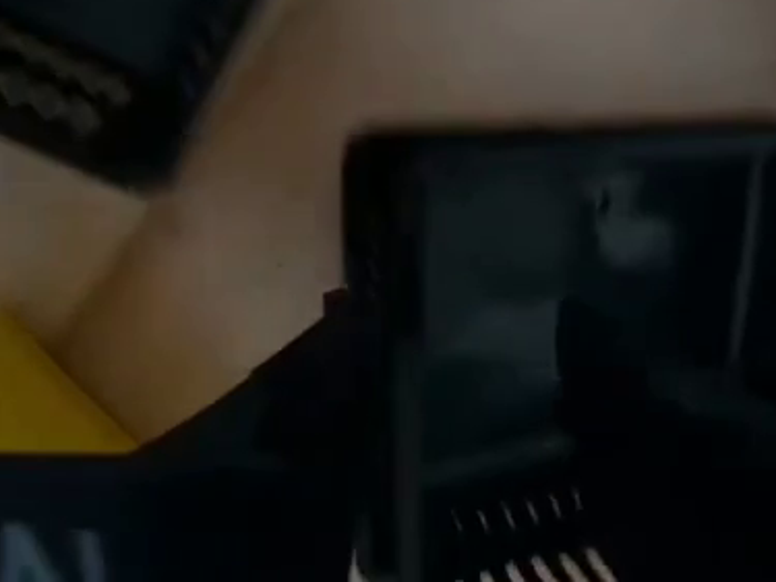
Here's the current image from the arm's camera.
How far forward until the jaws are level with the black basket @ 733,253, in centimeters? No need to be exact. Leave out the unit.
9

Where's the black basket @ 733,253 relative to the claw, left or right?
right

